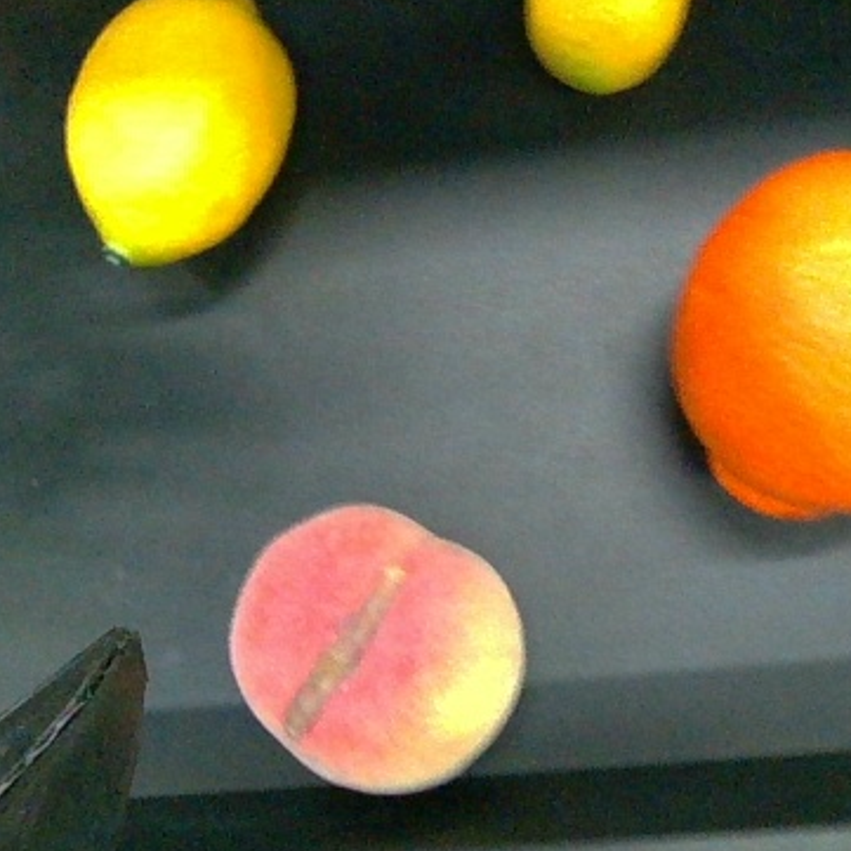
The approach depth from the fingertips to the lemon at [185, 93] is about 22.9 centimetres.
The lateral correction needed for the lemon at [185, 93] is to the left.
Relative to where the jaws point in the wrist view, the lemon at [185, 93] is 2.3 centimetres up.
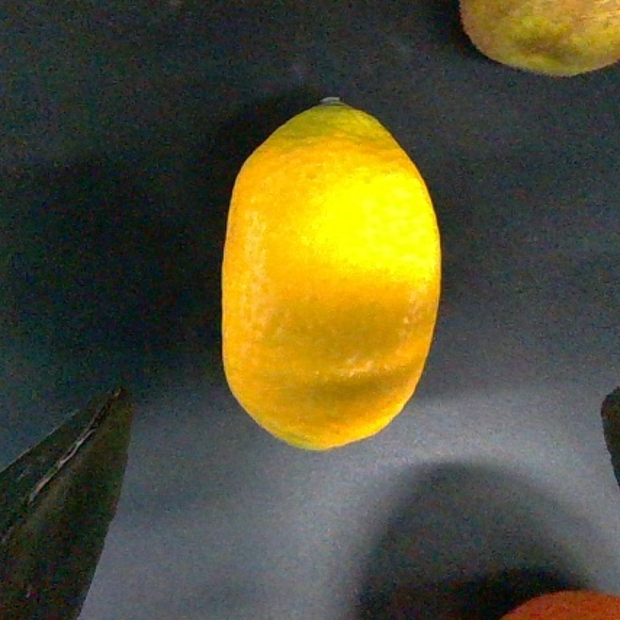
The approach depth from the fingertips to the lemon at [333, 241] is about 2.8 centimetres.
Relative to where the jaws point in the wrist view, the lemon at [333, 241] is 1.8 centimetres up.
